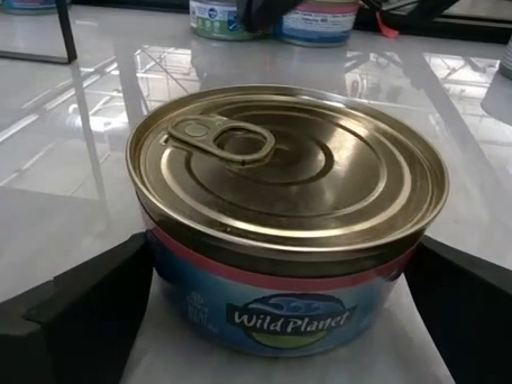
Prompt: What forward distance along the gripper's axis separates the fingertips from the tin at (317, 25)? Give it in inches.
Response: About 11.0 inches along the axis.

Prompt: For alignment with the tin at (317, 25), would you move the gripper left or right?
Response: Right, I think.

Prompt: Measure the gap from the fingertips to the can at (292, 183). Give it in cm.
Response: The can at (292, 183) is 2.5 centimetres away.

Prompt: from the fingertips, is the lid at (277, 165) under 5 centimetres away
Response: Yes

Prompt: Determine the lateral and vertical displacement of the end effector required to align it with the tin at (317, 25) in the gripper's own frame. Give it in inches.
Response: Go 2.2 inches right and 3.2 inches up.

